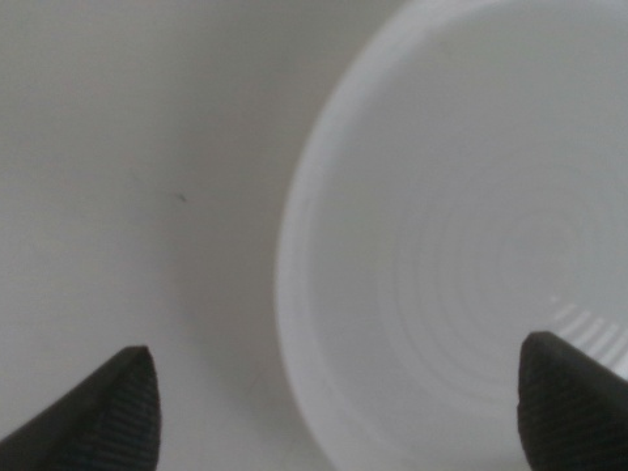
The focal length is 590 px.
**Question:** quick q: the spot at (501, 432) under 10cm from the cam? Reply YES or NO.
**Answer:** NO

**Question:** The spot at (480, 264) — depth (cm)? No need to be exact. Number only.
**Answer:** 19

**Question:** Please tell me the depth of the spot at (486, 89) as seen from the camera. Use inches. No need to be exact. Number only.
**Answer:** 7

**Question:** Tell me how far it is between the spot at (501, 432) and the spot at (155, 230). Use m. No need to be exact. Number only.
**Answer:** 0.13

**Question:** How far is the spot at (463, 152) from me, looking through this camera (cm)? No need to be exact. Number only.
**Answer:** 18

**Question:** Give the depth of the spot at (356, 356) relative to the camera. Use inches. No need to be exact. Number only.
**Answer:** 7

